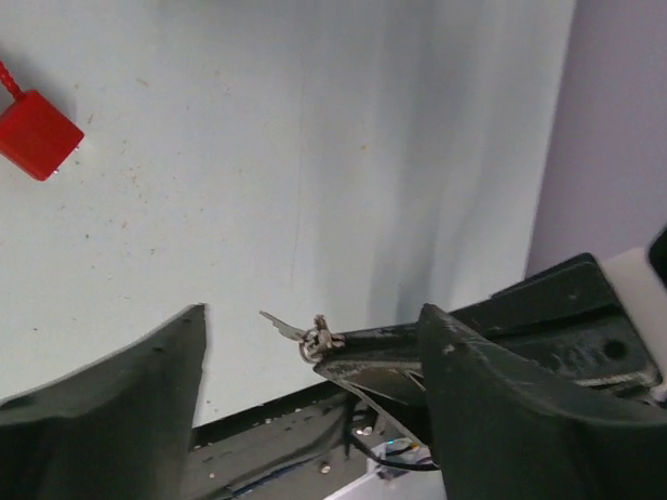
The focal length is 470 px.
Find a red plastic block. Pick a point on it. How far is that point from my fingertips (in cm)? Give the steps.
Where the fingertips would meet: pixel (314, 320), depth ≈ 14.9 cm
Red plastic block: pixel (34, 135), depth ≈ 22.2 cm
Forward = object depth − fingertip depth = 22.2 − 14.9 = 7.3 cm
Right of the fingertips ≈ -13.6 cm
Down from the fingertips ≈ -7.9 cm
Distance = √(forward² + right² + down²) = √(7.3² + (-13.6)² + (-7.9)²) = 17.3 cm
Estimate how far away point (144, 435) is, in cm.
9.4
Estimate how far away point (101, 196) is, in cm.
26.9
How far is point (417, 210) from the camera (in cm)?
46.9
